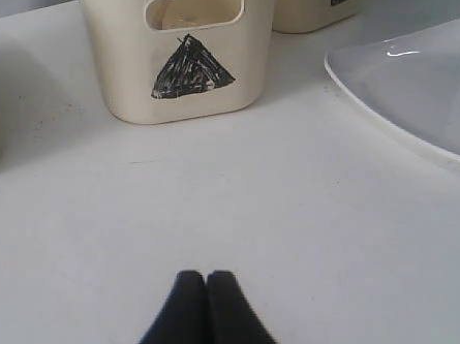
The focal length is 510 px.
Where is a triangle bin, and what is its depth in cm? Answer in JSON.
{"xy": [180, 62], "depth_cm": 42.9}
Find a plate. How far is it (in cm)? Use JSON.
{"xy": [448, 92], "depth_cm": 50.2}
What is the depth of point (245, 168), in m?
0.413
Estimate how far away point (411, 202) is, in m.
0.372
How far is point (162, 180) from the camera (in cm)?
40.2
